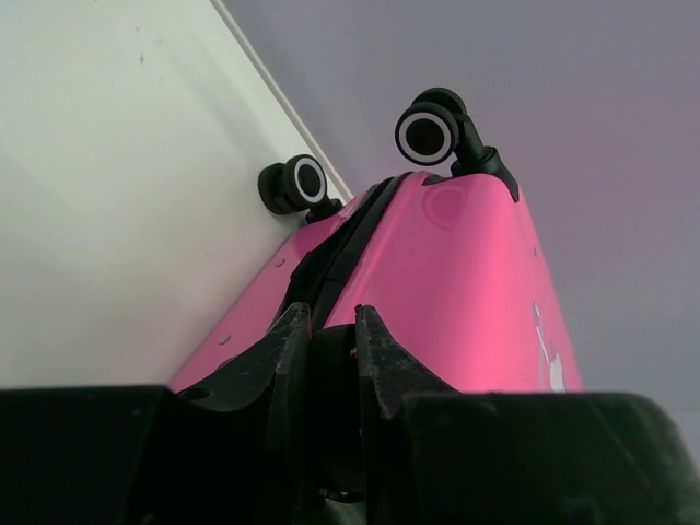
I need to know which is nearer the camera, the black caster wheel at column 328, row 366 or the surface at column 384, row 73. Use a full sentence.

Between the black caster wheel at column 328, row 366 and the surface at column 384, row 73, the one closer to the camera is the black caster wheel at column 328, row 366.

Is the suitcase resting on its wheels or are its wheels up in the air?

Wheels up in the air

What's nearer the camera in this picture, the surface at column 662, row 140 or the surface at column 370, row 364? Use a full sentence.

Of the surface at column 662, row 140 and the surface at column 370, row 364, the camera is closer to the surface at column 370, row 364.

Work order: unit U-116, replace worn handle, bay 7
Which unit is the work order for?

U-116

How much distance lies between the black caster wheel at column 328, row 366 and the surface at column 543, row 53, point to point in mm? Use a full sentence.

The black caster wheel at column 328, row 366 and the surface at column 543, row 53 are 438 mm apart.

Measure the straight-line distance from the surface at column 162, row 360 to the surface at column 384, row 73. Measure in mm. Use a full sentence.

From the surface at column 162, row 360 to the surface at column 384, row 73 it is 372 mm.

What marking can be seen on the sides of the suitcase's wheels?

Each wheel has a pale ring around a dark centre.

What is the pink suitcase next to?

The pink suitcase is next to a white, wall-like surface.

